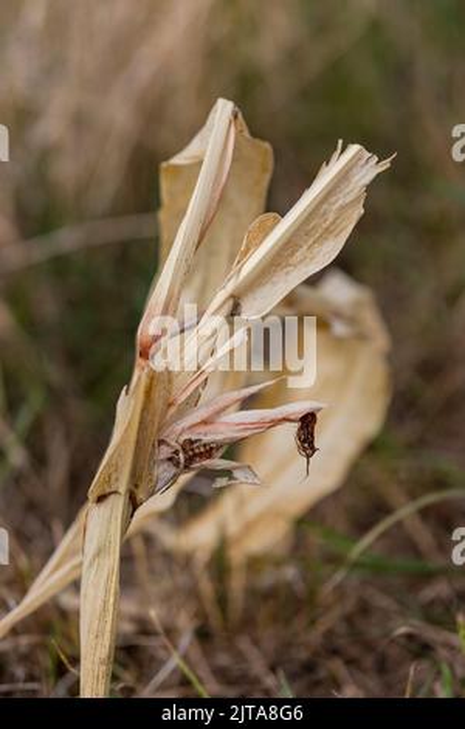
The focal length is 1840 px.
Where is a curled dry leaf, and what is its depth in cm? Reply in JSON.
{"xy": [334, 430], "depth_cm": 107.9}
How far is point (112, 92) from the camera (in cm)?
141.5
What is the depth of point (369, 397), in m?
1.08
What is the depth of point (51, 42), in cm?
140.6
